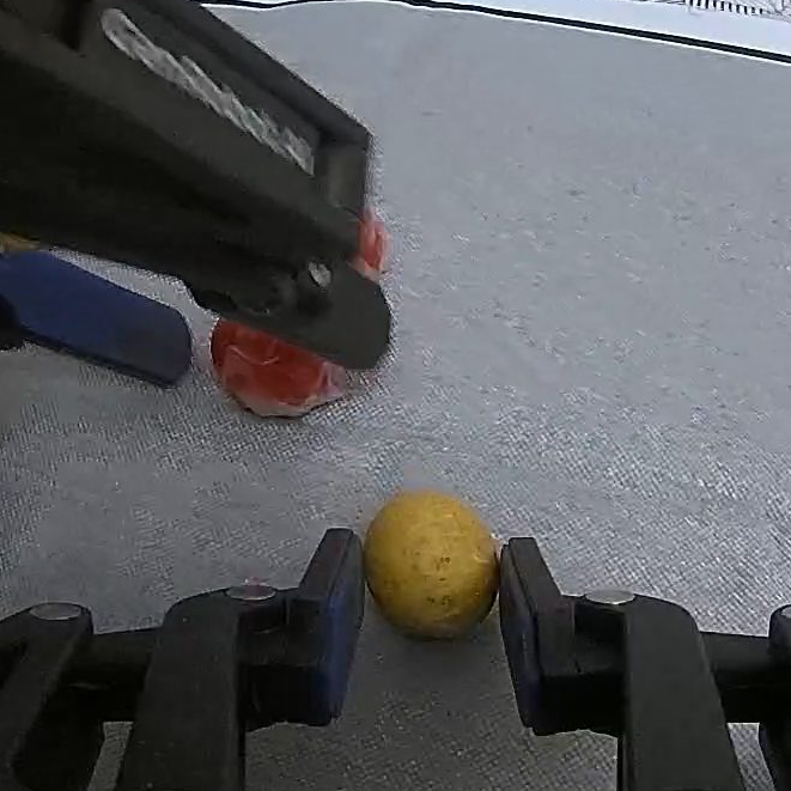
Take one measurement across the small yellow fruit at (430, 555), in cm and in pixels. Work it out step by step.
Actual size ≈ 2.4 cm
Edges: (430, 492), (430, 637)
Size in pixels = 637 - 492 = 145 px
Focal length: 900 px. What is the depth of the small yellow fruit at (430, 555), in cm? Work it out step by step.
Depth = focal length · actual size / size in pixels = 900 · 2.4 / 145 = 14.9 cm
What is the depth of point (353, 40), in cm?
33.3
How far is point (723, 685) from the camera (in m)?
0.09
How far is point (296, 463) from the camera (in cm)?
20.3
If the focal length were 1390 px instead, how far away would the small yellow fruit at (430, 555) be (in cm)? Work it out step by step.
Depth = focal length · actual size / size in pixels = 1390 · 2.4 / 145 = 23.0 cm
